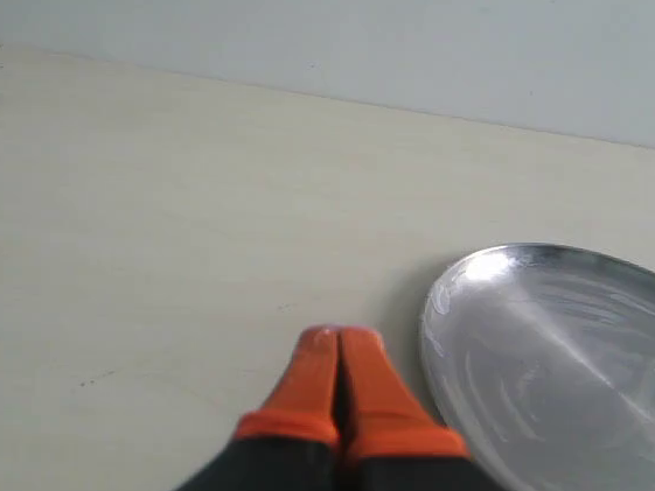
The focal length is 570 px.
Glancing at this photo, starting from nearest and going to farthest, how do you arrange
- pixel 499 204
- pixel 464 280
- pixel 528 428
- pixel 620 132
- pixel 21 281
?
pixel 528 428 < pixel 21 281 < pixel 464 280 < pixel 499 204 < pixel 620 132

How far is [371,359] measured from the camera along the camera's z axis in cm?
10.3

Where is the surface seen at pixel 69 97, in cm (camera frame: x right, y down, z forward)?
(-23.5, -13.5, 52.7)

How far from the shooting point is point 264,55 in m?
0.594

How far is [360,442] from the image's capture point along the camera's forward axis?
0.265 feet

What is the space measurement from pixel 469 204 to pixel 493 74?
192 mm

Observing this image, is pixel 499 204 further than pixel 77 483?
Yes

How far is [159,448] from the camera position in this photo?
27.0cm

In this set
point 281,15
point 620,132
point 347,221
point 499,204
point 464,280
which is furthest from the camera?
point 620,132

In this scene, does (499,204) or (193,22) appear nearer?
(499,204)

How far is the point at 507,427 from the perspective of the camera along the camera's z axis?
0.300 meters

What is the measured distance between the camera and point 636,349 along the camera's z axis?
1.184ft

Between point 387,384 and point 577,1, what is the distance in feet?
1.905

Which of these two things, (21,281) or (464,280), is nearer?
(21,281)

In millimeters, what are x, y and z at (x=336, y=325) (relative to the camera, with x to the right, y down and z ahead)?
(6, 48, 343)

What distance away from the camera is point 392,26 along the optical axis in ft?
1.880

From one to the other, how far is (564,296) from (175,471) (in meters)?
0.269

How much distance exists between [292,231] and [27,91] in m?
0.295

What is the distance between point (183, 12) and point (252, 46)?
0.240 ft

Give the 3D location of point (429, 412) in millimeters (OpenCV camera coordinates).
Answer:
(54, 88, 308)

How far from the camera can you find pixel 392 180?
50.1 centimetres

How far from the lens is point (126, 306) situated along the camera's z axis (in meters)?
0.336

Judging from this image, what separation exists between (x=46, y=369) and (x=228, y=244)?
139mm
